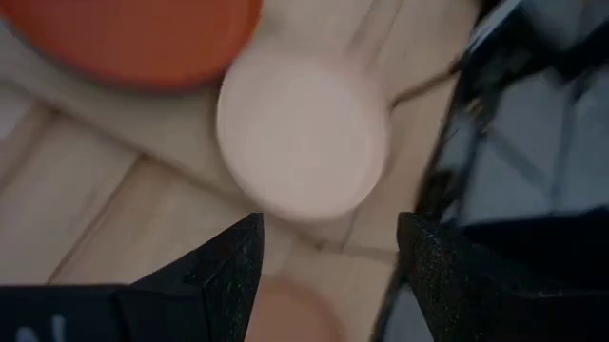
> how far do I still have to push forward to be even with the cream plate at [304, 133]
24.3 cm
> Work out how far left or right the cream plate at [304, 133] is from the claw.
left by 1.4 cm
